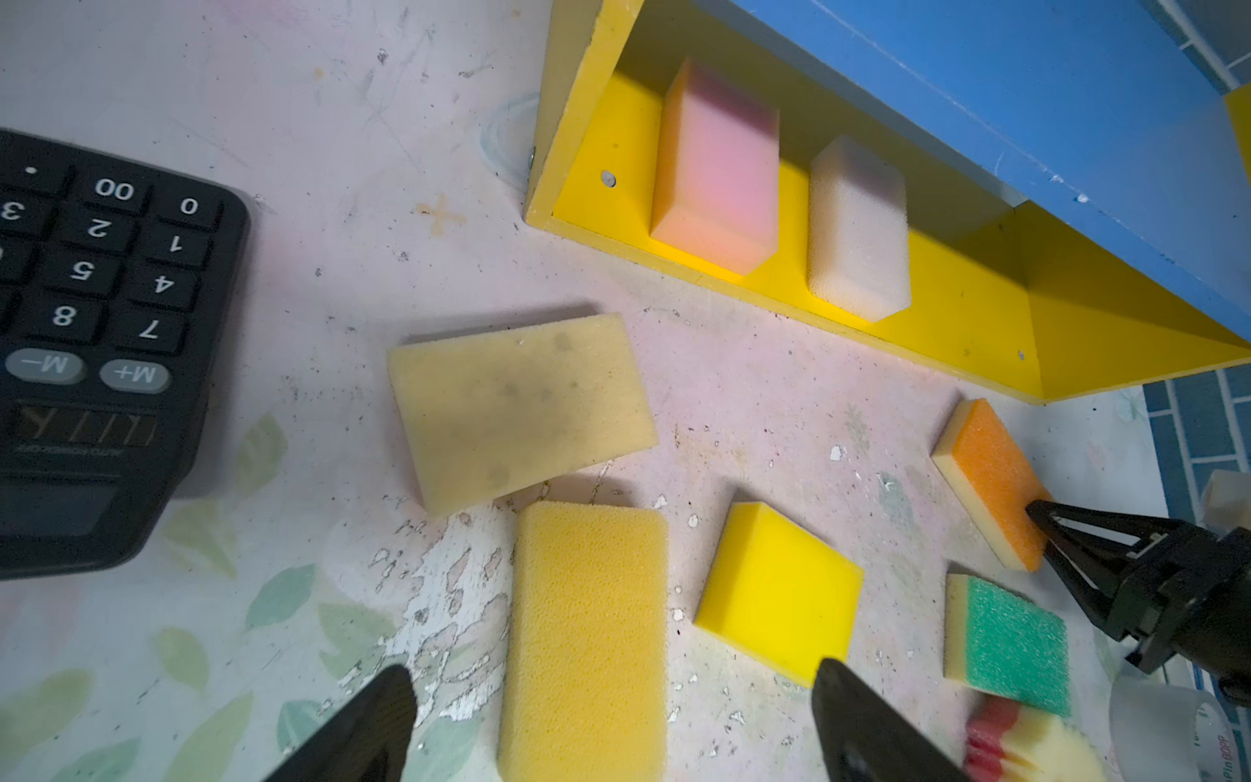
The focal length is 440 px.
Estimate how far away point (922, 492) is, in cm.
33.9
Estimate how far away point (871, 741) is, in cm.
7.0
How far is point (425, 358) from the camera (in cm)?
18.9
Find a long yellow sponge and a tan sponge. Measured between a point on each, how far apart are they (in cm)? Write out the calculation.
Long yellow sponge: at (586, 629), depth ≈ 19.2 cm
Tan sponge: at (515, 406), depth ≈ 20.1 cm
Gap in the image plane ≈ 9.7 cm
Depth gap = 20.1 - 19.2 = 0.9 cm
Distance = √(gap in the image plane² + depth gap²) = √(9.7² + 0.9²) = 9.7 cm
